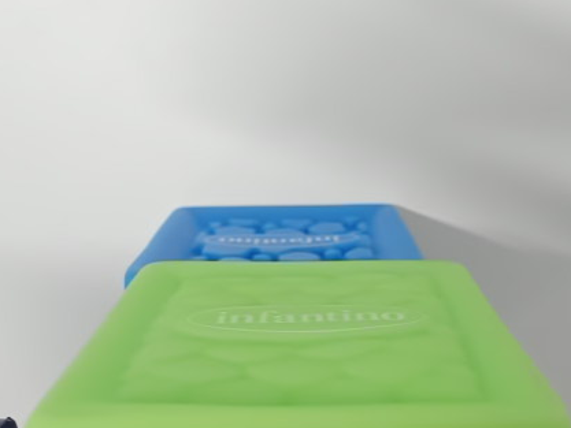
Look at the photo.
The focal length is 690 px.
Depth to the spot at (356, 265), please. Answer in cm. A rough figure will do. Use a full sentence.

The z-distance from the camera to the spot at (356, 265) is 11cm.

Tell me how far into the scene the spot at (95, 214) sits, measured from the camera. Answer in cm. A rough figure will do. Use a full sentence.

The spot at (95, 214) sits 17cm from the camera.

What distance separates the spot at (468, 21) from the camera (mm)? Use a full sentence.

The camera is separated from the spot at (468, 21) by 155mm.

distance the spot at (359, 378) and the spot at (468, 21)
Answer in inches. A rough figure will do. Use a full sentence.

Measured point to point, the spot at (359, 378) and the spot at (468, 21) are 4in apart.

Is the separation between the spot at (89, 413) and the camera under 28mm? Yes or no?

no

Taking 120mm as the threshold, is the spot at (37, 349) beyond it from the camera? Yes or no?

yes

